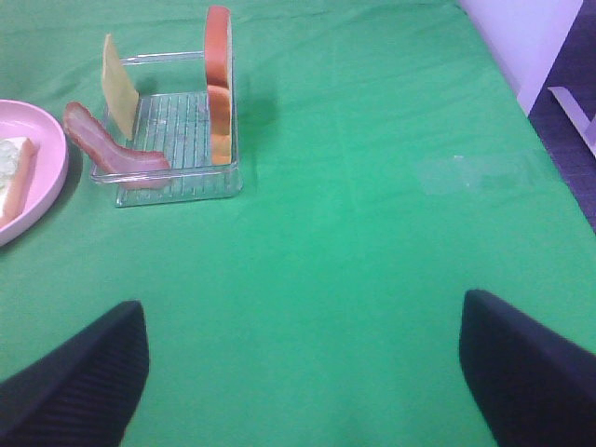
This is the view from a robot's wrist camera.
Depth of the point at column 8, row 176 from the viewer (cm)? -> 44.7
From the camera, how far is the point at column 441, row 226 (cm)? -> 43.1
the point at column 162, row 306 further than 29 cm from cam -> Yes.
